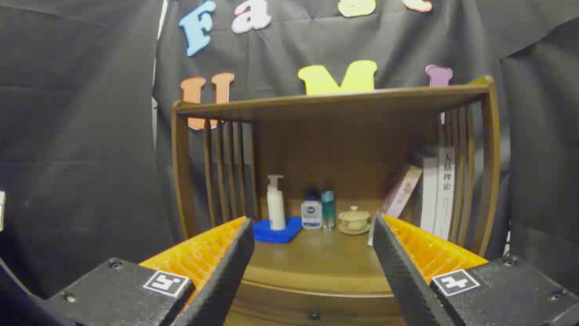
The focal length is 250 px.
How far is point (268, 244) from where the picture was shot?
0.65m

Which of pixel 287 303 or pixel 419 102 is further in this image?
pixel 287 303

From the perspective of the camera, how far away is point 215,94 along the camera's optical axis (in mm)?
1173

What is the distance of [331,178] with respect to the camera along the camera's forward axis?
0.71 metres

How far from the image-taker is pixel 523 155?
0.67 metres

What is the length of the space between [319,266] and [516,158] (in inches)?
35.88

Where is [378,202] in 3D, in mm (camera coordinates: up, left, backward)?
(-133, -244, -669)

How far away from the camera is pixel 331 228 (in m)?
0.70

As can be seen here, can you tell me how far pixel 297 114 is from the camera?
0.52 m

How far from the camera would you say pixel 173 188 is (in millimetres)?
1268

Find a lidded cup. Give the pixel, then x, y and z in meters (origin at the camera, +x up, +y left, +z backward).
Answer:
[353, 218], at (-0.173, -0.164, -0.638)

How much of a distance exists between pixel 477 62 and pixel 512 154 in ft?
1.65

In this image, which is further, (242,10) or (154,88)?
(154,88)

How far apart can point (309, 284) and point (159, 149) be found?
3.753ft

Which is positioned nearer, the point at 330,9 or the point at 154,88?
the point at 330,9

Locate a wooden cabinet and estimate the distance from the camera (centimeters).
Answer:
(318, 303), 39.5 centimeters

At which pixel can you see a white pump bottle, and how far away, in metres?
(274, 203), 0.692 metres

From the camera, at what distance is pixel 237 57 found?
1.11m

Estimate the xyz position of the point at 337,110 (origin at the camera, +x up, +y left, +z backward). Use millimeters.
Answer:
(114, -93, -468)

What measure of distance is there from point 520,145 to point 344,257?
0.85 metres
